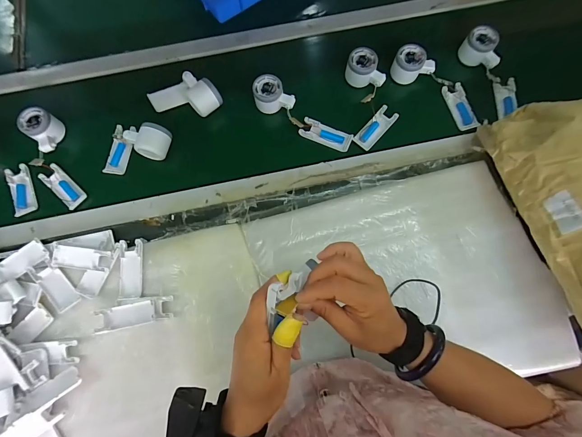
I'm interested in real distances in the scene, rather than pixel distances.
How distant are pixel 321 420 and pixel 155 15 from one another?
2.978 feet

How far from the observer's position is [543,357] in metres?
0.527

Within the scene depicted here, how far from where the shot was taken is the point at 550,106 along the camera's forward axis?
0.481 metres

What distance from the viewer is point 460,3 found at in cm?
68.2

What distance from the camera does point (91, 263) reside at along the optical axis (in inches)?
21.17

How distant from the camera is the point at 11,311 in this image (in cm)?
51.1

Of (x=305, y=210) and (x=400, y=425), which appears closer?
(x=400, y=425)

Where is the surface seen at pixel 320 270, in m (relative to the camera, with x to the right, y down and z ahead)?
(0.029, 0.051, 0.294)

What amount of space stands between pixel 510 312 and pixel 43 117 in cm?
95.2

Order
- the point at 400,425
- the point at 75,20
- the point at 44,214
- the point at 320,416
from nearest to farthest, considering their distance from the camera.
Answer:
the point at 400,425 → the point at 320,416 → the point at 44,214 → the point at 75,20

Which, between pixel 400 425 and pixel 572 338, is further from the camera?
pixel 572 338

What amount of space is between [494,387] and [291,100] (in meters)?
0.548

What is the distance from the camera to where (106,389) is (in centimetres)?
50.6

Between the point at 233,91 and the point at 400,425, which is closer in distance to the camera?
the point at 400,425

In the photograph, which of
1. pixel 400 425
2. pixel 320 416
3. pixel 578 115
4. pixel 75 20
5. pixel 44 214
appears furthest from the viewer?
pixel 75 20

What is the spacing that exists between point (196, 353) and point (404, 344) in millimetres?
352

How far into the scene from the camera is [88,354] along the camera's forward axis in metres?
0.518

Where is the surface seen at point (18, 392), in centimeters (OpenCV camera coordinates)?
(-43.1, 27.5, 47.5)

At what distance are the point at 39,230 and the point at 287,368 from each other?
1.855 ft

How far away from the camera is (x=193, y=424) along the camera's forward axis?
26.1 centimetres

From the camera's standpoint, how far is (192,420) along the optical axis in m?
0.261

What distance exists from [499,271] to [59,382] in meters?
0.767

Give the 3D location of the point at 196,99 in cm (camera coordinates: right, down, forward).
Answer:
(-18.9, -23.5, 59.6)
